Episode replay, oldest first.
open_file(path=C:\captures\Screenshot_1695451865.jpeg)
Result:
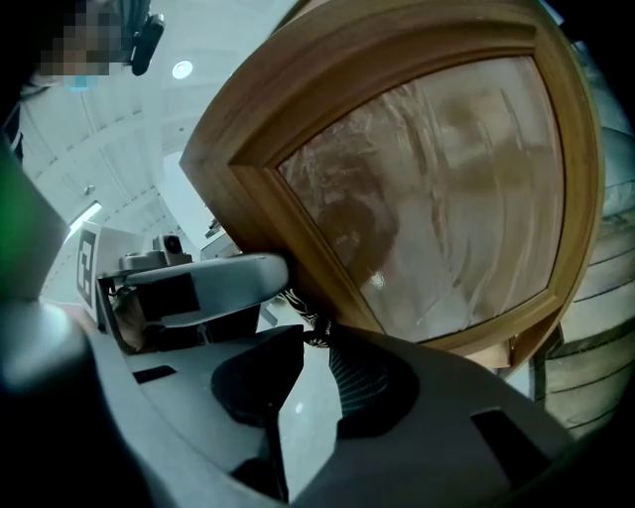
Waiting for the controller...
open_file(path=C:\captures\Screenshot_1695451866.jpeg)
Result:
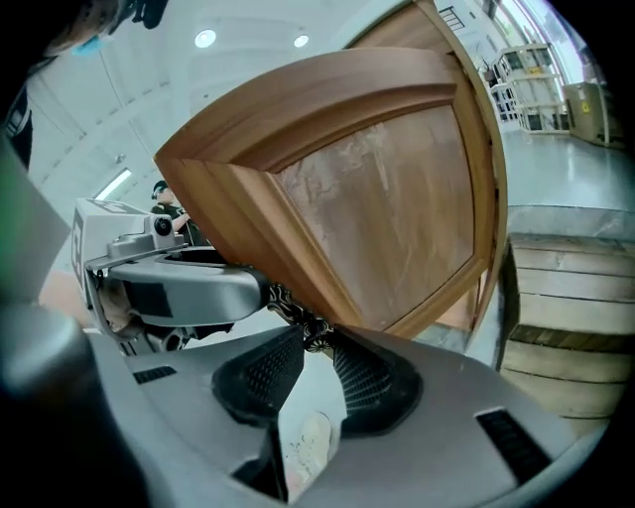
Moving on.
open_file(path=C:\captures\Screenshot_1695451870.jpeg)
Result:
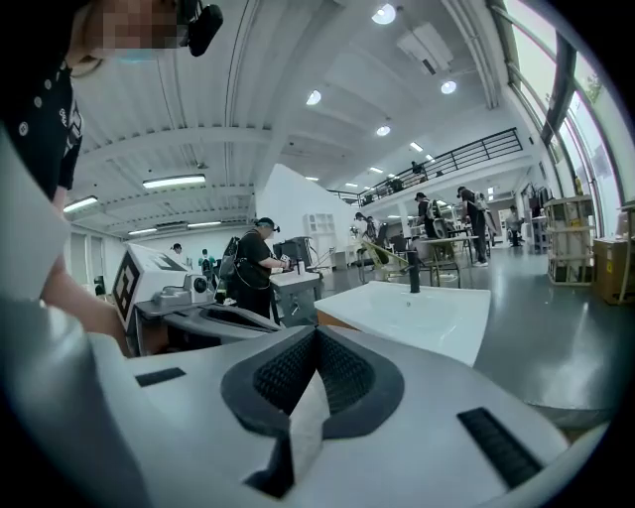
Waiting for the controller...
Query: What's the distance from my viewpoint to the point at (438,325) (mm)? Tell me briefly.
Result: Its depth is about 306 mm.
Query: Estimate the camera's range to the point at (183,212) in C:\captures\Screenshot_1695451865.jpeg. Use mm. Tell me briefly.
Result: That's 2368 mm.
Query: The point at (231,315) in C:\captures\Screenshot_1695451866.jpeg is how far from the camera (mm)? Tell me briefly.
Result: Roughly 72 mm from the viewpoint.
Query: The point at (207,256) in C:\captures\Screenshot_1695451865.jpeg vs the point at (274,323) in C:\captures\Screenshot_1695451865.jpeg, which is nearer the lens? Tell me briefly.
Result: Closer: the point at (207,256) in C:\captures\Screenshot_1695451865.jpeg
